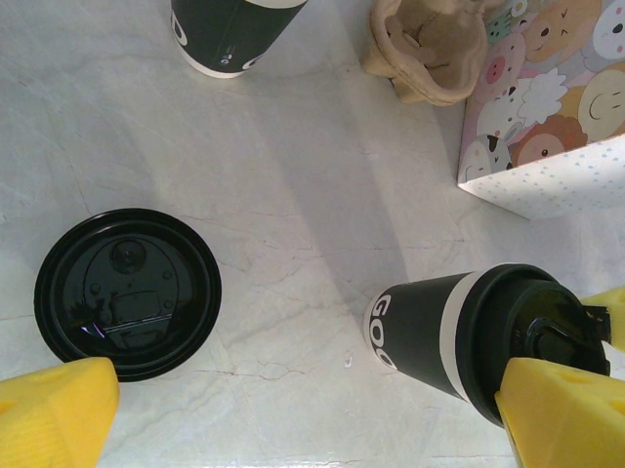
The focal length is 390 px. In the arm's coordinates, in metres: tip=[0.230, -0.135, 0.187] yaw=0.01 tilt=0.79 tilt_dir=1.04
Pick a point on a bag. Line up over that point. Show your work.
Bag: at (547, 78)
Where the gripper would land: (195, 343)
Offset right in the picture ~ 0.249 m
Offset up in the picture ~ 0.198 m
Picture right, in the arm's axes = (cos(yaw), sin(yaw)) = (cos(0.01), sin(0.01)) = (1.000, 0.010)
Picture up, in the arm's axes = (-sin(yaw), cos(yaw)) = (-0.010, 1.000)
Move = offset right * picture right + offset up * picture up = 0.249 * (1.000, 0.010) + 0.198 * (-0.010, 1.000) = (0.247, 0.200) m
New position = tip + move = (0.230, -0.135) + (0.247, 0.200) = (0.477, 0.065) m
Length of the move = sqrt(0.247**2 + 0.200**2) = 0.318 m
Lined up already (within 0.02 m)? 0.318 >= 0.02, so no
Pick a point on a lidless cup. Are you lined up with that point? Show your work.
Lidless cup: at (234, 34)
Where the gripper would land: (195, 343)
Offset right in the picture ~ 0.006 m
Offset up in the picture ~ 0.172 m
Picture right, in the arm's axes = (cos(yaw), sin(yaw)) = (cos(0.01), sin(0.01)) = (1.000, 0.010)
Picture up, in the arm's axes = (-sin(yaw), cos(yaw)) = (-0.010, 1.000)
Move = offset right * picture right + offset up * picture up = 0.006 * (1.000, 0.010) + 0.172 * (-0.010, 1.000) = (0.004, 0.172) m
New position = tip + move = (0.230, -0.135) + (0.004, 0.172) = (0.234, 0.037) m
Length of the move = sqrt(0.004**2 + 0.172**2) = 0.172 m
Lined up (within 0.02 m)? 0.172 >= 0.02, so no
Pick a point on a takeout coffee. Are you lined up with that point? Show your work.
Takeout coffee: at (459, 327)
Where the gripper would land: (195, 343)
Offset right in the picture ~ 0.117 m
Offset up in the picture ~ 0.009 m
Picture right, in the arm's axes = (cos(yaw), sin(yaw)) = (cos(0.01), sin(0.01)) = (1.000, 0.010)
Picture up, in the arm's axes = (-sin(yaw), cos(yaw)) = (-0.010, 1.000)
Move = offset right * picture right + offset up * picture up = 0.117 * (1.000, 0.010) + 0.009 * (-0.010, 1.000) = (0.117, 0.010) m
New position = tip + move = (0.230, -0.135) + (0.117, 0.010) = (0.347, -0.125) m
Length of the move = sqrt(0.117**2 + 0.010**2) = 0.117 m
Lined up (within 0.02 m)? 0.117 >= 0.02, so no
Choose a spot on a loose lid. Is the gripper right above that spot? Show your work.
Loose lid: at (127, 292)
Where the gripper would land: (195, 343)
Offset right in the picture ~ -0.036 m
Offset up in the picture ~ 0.027 m
Picture right, in the arm's axes = (cos(yaw), sin(yaw)) = (cos(0.01), sin(0.01)) = (1.000, 0.010)
Picture up, in the arm's axes = (-sin(yaw), cos(yaw)) = (-0.010, 1.000)
Move = offset right * picture right + offset up * picture up = -0.036 * (1.000, 0.010) + 0.027 * (-0.010, 1.000) = (-0.036, 0.027) m
New position = tip + move = (0.230, -0.135) + (-0.036, 0.027) = (0.194, -0.108) m
Length of the move = sqrt((-0.036)**2 + 0.027**2) = 0.045 m
Lined up (within 0.02 m)? 0.045 >= 0.02, so no
